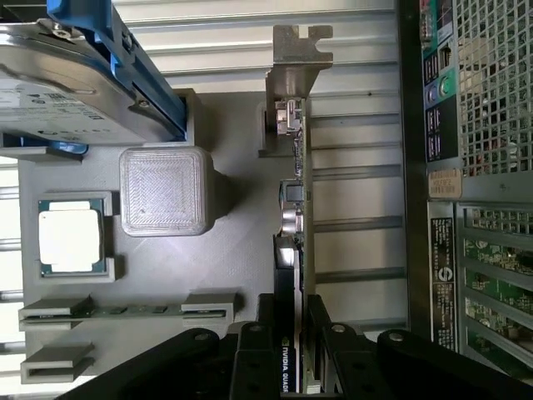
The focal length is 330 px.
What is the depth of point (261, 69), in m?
0.247
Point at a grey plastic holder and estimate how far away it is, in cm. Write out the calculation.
Pixel: (172, 196)
Endpoints: (172, 147), (175, 235)
Size in pixels = sqrt((175 - 172)**2 + (235 - 147)**2) = 88 px
Real size ~ 2.8 cm
Distance from the camera = focal length * real size / size in pixels = 330 * 2.8 / 88 = 10.5 cm
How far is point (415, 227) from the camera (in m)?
0.231
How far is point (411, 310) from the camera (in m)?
0.234
